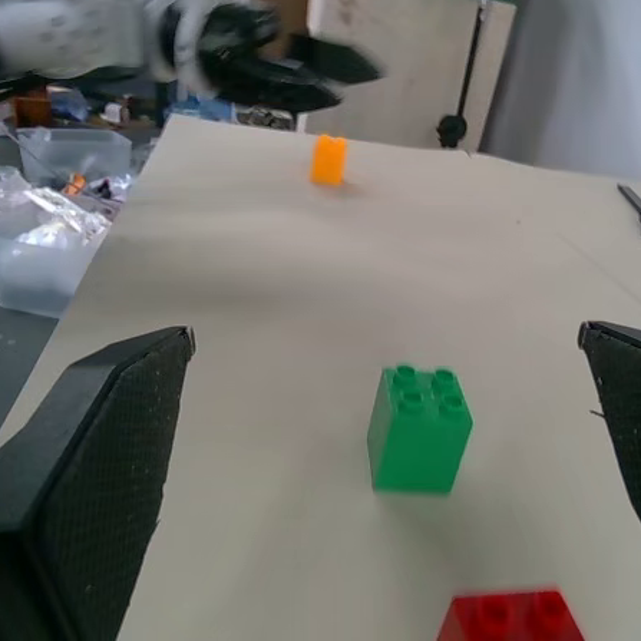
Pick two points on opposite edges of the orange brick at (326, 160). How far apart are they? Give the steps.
Actual size: about 3.6 cm
Edge pixels: (311, 159), (346, 162)
Size in pixels = sqrt((346 - 311)^2 + (162 - 159)^2) = 35 px
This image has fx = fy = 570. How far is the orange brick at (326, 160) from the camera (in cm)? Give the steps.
Depth = focal length * actual size / size in pixels = 570 * 3.6 / 35 = 58.6 cm
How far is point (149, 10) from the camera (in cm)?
34.3
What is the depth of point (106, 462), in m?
0.068
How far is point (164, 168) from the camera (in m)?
0.526
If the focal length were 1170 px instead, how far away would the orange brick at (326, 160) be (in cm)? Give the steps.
Depth = focal length * actual size / size in pixels = 1170 * 3.6 / 35 = 120.3 cm
